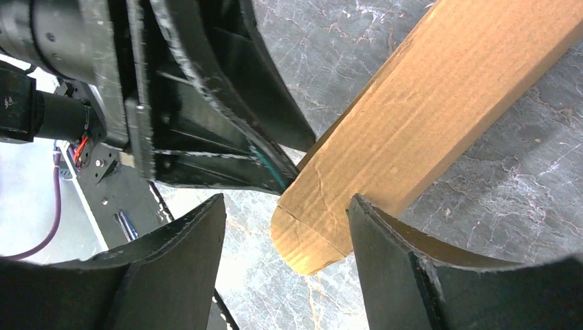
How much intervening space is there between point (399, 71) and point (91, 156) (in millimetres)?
442

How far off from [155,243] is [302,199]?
3.37 inches

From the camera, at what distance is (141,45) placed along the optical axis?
0.347 feet

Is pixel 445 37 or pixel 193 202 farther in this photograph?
pixel 193 202

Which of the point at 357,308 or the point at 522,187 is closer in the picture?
the point at 522,187

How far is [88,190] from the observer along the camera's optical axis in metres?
0.43

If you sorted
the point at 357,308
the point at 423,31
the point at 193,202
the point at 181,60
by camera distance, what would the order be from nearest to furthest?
the point at 181,60 < the point at 423,31 < the point at 357,308 < the point at 193,202

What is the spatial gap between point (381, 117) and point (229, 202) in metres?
0.21

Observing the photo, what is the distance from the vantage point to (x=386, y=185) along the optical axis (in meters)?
0.15

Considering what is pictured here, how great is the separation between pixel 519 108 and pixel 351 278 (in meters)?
0.18

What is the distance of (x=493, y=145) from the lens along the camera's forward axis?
0.21m

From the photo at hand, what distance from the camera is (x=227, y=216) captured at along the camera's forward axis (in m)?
0.31

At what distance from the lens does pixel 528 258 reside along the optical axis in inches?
7.70

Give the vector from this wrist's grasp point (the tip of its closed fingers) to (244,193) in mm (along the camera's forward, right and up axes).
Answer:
(156, -45, -11)

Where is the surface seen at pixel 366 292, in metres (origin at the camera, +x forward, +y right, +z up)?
(0.117, 0.030, -0.050)

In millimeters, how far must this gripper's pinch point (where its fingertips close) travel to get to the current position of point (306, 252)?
38

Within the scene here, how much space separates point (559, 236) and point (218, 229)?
0.21 metres

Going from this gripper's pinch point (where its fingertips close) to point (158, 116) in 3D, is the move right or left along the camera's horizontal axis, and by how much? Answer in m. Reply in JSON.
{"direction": "left", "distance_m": 0.058}

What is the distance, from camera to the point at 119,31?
111 mm

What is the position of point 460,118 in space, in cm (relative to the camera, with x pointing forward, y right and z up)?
(13.2, 7.6, 2.1)

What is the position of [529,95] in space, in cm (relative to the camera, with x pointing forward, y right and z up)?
(20.0, 16.3, 4.8)

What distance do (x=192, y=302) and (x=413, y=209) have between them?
0.607ft

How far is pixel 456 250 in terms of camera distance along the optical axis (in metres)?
0.08

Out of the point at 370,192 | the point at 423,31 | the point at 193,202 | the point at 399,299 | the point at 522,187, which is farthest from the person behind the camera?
the point at 193,202

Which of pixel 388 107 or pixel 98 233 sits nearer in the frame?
pixel 388 107

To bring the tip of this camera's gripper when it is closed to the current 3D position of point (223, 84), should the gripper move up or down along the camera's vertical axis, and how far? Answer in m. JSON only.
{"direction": "up", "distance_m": 0.051}

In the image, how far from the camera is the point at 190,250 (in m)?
0.10
